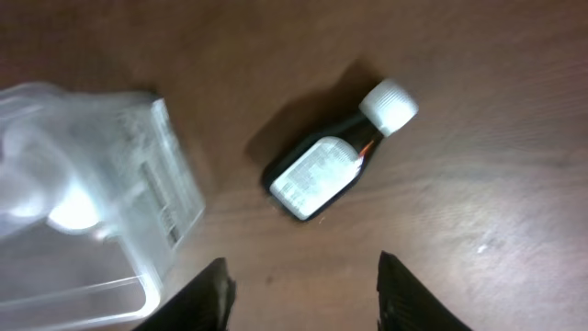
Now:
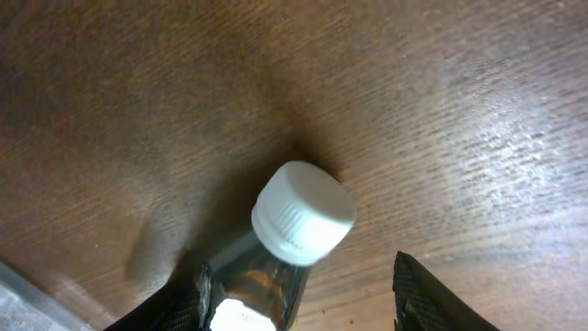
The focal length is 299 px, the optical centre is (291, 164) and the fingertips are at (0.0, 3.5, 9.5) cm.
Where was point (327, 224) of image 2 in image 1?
[403, 107]
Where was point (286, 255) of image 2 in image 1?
[378, 122]
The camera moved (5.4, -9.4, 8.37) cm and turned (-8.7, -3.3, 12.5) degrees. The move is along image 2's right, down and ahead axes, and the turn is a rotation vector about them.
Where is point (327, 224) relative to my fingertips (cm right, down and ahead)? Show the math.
Same point in image 1: (403, 107)
Lens distortion: small
Corrected for the turn = (403, 107) rotated by (8.7, 3.3, -12.5) degrees = (408, 29)
Disparity in y = 29 - 224 = -195 px
Pixels from centre = 29 - 164 = -135 px
Depth = (focal length × move down - pixels from centre × move ahead) / disparity = (299 × (-9.4) - (-135) × 8.37) / (-195) = (-2810.6 - (-1129.95)) / (-195) = -1680.65 / (-195) = 8.6 cm
Right of the camera = (x - centre x) × depth / focal length = (327 - 291) × 8.6 / 299 = 1.0 cm
Down from the camera = (y - centre y) × depth / focal length = (224 - 164) × 8.6 / 299 = 1.7 cm
From the fingertips = (right, down, depth) - fingertips = (1.0, 1.7, 8.6) - (0.0, 3.5, 9.5) = (1.0, -1.8, -0.9) cm
Between the fingers? no
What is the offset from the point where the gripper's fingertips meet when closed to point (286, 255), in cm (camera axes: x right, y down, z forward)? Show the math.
Same point in image 1: (378, 122)
Lens distortion: small
Corrected for the turn = (378, 122) rotated by (8.7, 3.3, -12.5) degrees = (384, 52)
Disparity in y = 52 - 255 = -203 px
Pixels from centre = 52 - 164 = -112 px
Depth = (focal length × move down - pixels from centre × move ahead) / disparity = (299 × (-9.4) - (-112) × 8.37) / (-203) = (-2810.6 - (-937.44)) / (-203) = -1873.16 / (-203) = 9.2 cm
Right of the camera = (x - centre x) × depth / focal length = (286 - 291) × 9.2 / 299 = -0.2 cm
Down from the camera = (y - centre y) × depth / focal length = (255 - 164) × 9.2 / 299 = 2.8 cm
From the fingertips = (right, down, depth) - fingertips = (-0.2, 2.8, 9.2) - (0.0, 3.5, 9.5) = (-0.2, -0.7, -0.3) cm
Between the fingers? yes
